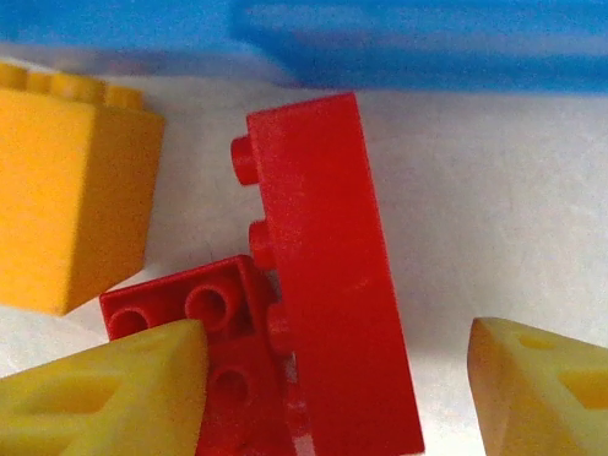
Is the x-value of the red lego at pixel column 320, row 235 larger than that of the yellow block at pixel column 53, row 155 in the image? yes
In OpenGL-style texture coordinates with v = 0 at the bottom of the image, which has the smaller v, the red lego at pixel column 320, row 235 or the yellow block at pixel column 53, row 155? the red lego
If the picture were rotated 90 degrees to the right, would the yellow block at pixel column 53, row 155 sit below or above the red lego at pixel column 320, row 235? above
